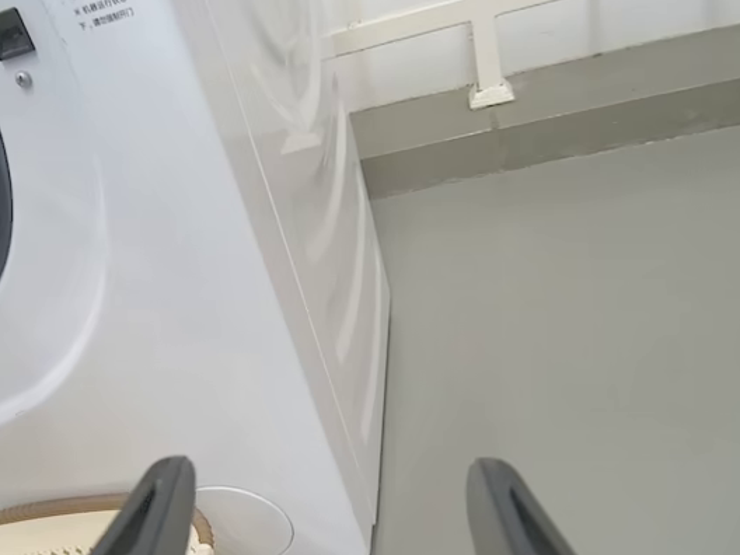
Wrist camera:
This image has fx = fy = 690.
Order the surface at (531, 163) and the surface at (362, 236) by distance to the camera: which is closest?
Weighing the surface at (531, 163) against the surface at (362, 236) for camera distance, the nearer is the surface at (362, 236).
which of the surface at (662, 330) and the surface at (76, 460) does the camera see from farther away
Looking at the surface at (662, 330) and the surface at (76, 460), the one further back is the surface at (662, 330).
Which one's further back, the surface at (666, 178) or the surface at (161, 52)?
Of the surface at (666, 178) and the surface at (161, 52), the one with the larger depth is the surface at (666, 178).
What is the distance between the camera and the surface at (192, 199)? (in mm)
The surface at (192, 199) is at a depth of 370 mm.
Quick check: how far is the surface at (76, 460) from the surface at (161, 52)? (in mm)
The real-world distance between the surface at (76, 460) and the surface at (161, 52) is approximately 314 mm.
